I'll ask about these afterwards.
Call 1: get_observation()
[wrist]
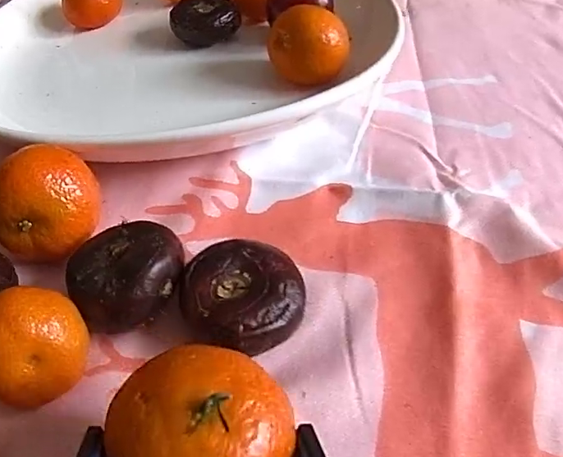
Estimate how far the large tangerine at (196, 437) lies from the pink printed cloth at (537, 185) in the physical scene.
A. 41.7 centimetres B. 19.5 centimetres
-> B. 19.5 centimetres
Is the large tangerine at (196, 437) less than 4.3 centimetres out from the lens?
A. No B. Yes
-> A. No
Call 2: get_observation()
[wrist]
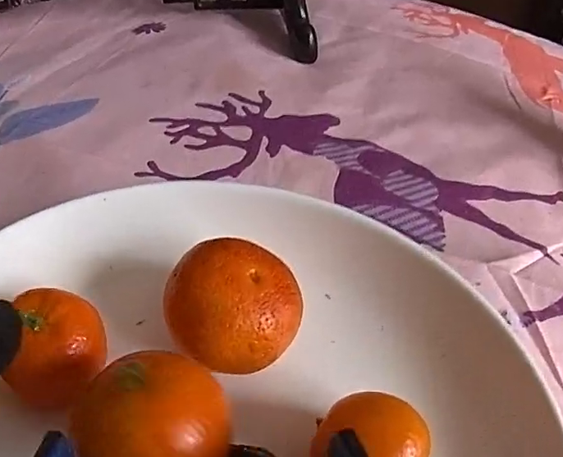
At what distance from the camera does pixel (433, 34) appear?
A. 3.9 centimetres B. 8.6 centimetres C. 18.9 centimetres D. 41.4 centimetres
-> D. 41.4 centimetres
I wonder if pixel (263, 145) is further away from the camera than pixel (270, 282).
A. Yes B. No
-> A. Yes
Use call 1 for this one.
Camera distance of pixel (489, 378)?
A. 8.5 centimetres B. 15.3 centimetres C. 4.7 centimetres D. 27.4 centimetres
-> B. 15.3 centimetres
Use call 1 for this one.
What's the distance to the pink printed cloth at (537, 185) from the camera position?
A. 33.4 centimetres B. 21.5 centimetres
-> B. 21.5 centimetres
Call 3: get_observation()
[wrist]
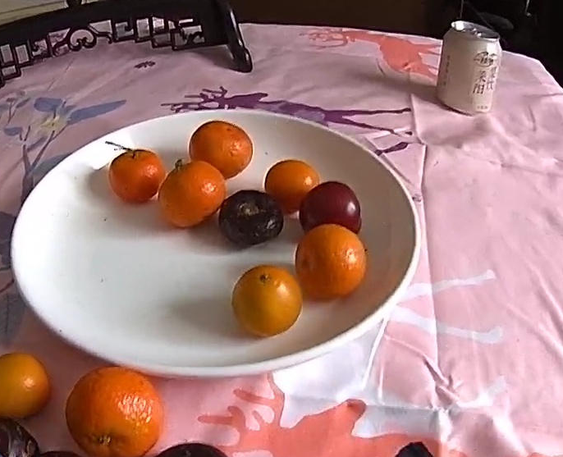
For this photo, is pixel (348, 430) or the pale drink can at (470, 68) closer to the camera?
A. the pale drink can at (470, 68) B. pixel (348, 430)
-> B. pixel (348, 430)
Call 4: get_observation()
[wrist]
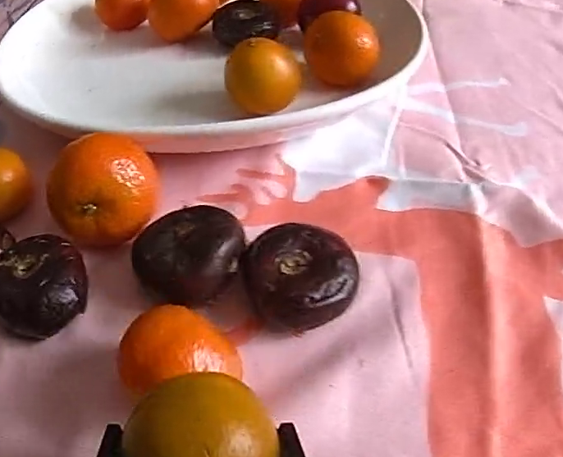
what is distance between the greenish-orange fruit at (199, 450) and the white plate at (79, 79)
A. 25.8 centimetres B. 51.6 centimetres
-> A. 25.8 centimetres
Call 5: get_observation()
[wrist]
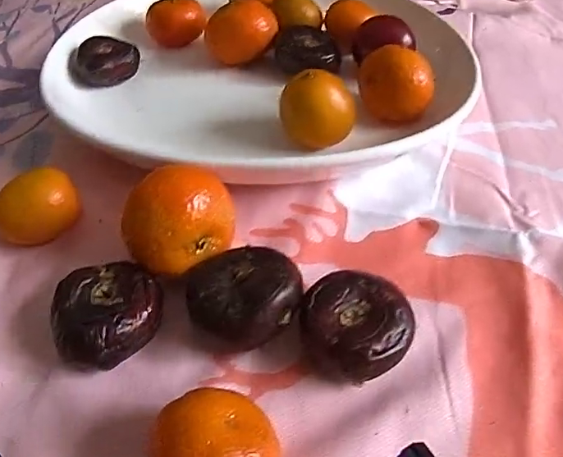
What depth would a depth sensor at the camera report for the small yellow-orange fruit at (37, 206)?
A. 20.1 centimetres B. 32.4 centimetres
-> A. 20.1 centimetres
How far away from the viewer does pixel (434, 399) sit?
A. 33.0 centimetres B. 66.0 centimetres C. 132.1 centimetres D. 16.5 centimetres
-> D. 16.5 centimetres
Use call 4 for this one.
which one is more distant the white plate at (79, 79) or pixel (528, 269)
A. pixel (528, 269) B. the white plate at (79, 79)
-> B. the white plate at (79, 79)
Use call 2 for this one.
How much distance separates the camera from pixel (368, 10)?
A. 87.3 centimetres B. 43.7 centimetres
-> B. 43.7 centimetres
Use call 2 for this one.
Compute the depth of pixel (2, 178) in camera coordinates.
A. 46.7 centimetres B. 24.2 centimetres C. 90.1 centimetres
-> B. 24.2 centimetres
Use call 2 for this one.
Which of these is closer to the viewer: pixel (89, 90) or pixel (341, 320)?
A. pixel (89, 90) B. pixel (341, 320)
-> B. pixel (341, 320)
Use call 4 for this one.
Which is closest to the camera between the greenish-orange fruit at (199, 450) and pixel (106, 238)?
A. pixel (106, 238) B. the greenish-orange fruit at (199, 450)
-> B. the greenish-orange fruit at (199, 450)
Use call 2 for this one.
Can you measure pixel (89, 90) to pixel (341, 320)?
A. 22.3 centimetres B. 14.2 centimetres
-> A. 22.3 centimetres
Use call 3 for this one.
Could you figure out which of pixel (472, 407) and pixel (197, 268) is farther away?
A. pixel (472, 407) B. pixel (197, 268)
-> B. pixel (197, 268)
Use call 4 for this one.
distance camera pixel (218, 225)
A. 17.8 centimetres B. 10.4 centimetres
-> A. 17.8 centimetres
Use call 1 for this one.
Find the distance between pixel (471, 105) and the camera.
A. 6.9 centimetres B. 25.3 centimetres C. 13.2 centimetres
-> B. 25.3 centimetres
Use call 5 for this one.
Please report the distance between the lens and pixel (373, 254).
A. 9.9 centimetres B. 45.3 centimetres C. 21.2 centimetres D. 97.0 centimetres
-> C. 21.2 centimetres
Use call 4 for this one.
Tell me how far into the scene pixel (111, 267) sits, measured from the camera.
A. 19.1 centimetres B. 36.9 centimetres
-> A. 19.1 centimetres
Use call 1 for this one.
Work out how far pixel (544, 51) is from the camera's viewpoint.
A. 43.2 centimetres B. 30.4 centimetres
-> B. 30.4 centimetres
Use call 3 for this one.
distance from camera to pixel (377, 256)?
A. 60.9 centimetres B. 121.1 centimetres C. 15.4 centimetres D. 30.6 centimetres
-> D. 30.6 centimetres
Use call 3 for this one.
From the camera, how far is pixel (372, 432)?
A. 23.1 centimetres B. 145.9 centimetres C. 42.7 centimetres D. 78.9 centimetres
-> A. 23.1 centimetres
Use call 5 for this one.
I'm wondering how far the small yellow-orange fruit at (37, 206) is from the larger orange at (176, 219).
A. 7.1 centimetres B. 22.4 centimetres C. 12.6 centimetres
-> A. 7.1 centimetres
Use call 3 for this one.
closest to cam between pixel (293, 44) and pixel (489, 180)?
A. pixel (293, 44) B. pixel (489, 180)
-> B. pixel (489, 180)
